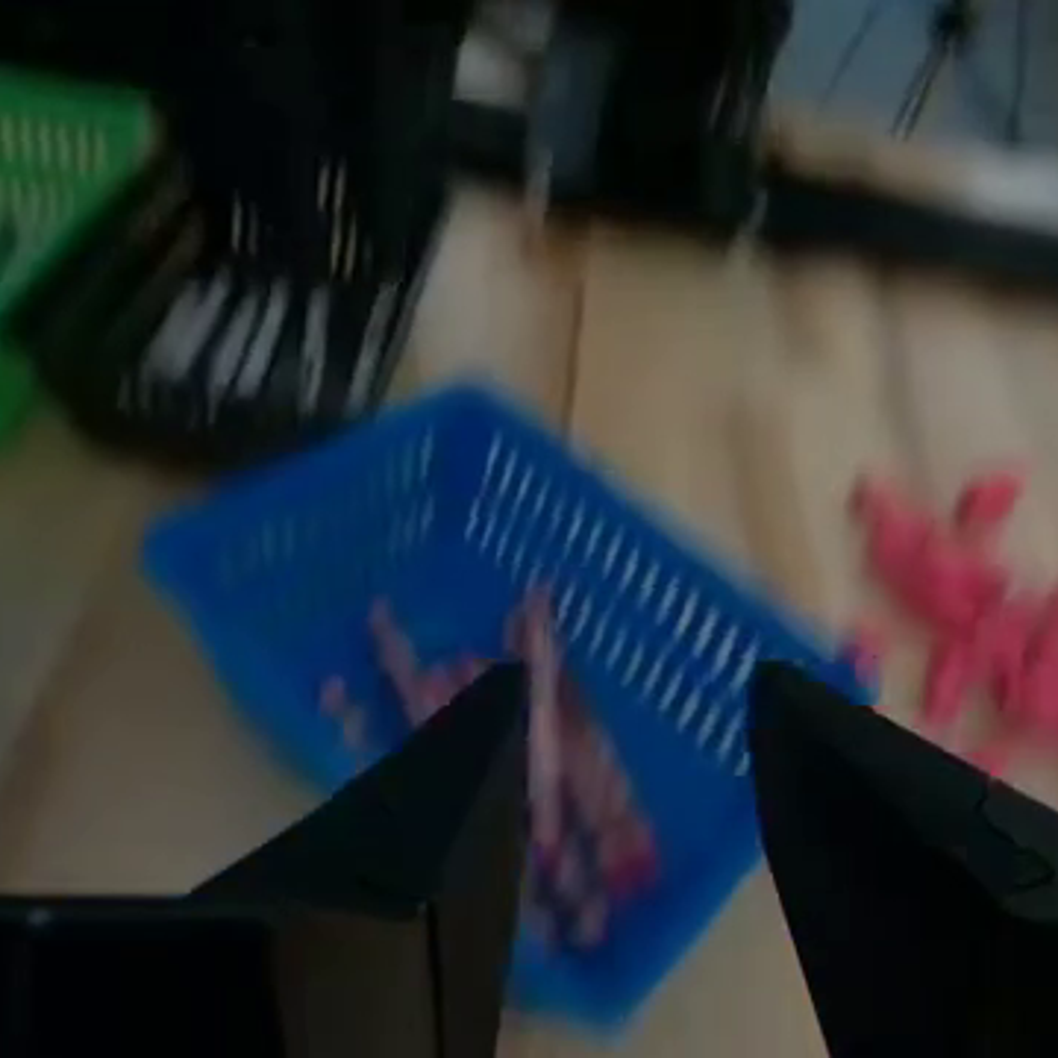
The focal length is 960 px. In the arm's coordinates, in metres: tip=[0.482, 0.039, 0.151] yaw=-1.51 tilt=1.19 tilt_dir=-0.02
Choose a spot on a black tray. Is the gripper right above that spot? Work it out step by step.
Black tray: at (283, 280)
Going straight down, the gripper lands: below the image
Offset right in the image ≈ -0.100 m
Offset up in the image ≈ 0.290 m
Image right, in the arm's axes = (cos(yaw), sin(yaw)) = (cos(-1.51), sin(-1.51)) = (0.061, -0.998)
Image up, in the arm's axes = (-sin(yaw), cos(yaw)) = (0.998, 0.061)
Move = offset right × image right + offset up × image up = -0.100 × (0.061, -0.998) + 0.290 × (0.998, 0.061) = (0.283, 0.117) m
Target = tip + move = (0.482, 0.039) + (0.283, 0.117) = (0.765, 0.156) m
Length of the move = √(0.283² + 0.117²) = 0.306 m
Lined up (within 0.02 m)? 0.306 ≥ 0.02, so no
